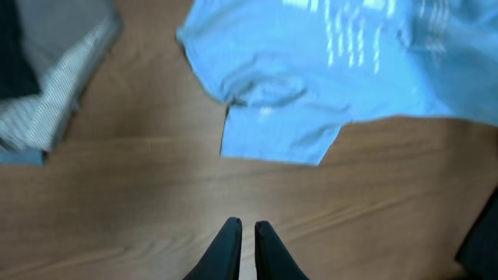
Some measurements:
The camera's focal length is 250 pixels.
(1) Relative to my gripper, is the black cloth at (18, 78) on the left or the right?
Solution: Left.
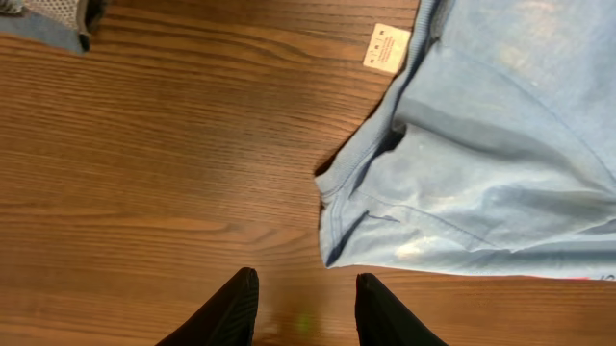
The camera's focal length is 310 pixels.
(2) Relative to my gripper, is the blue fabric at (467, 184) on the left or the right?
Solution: Right.
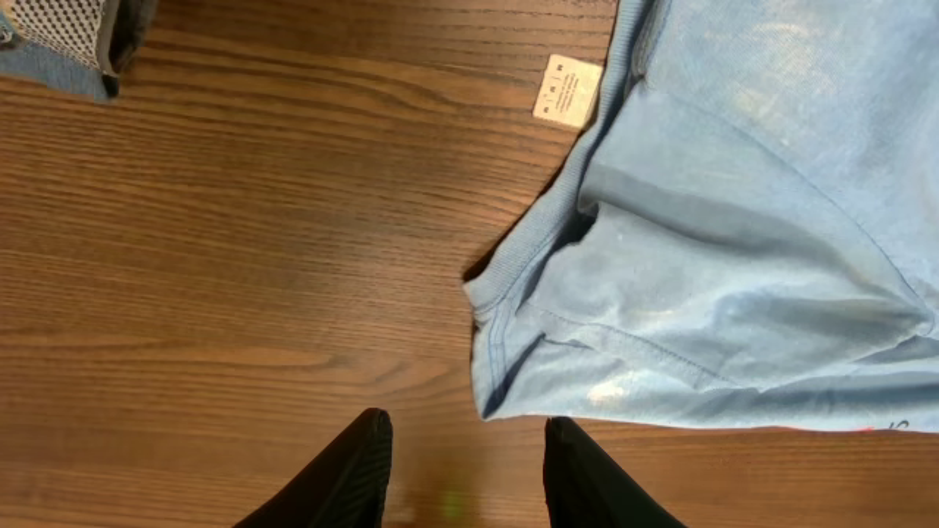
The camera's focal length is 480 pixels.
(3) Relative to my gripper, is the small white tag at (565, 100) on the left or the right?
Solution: Right.
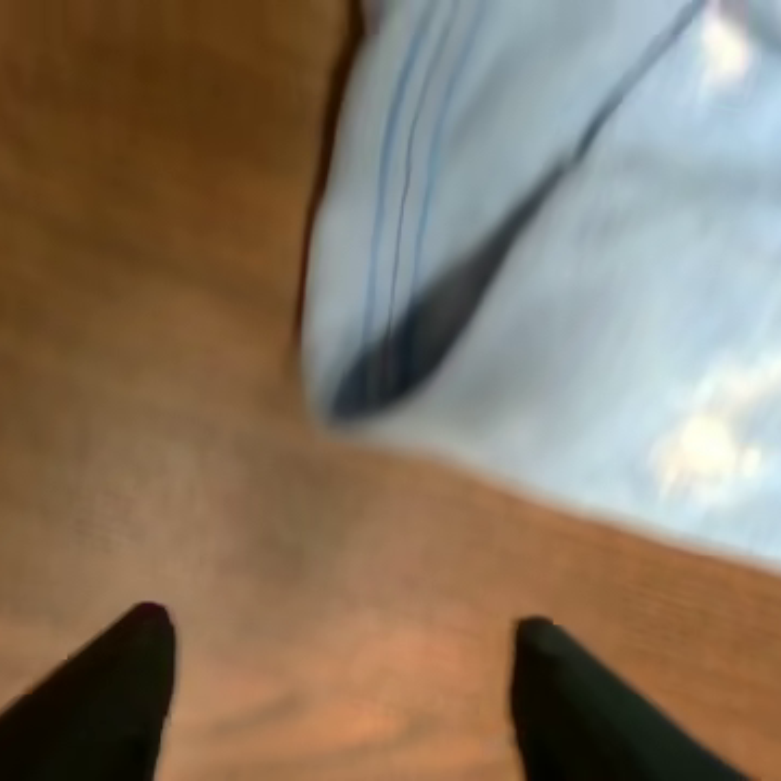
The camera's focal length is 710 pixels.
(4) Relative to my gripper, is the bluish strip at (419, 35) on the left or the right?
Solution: Right.
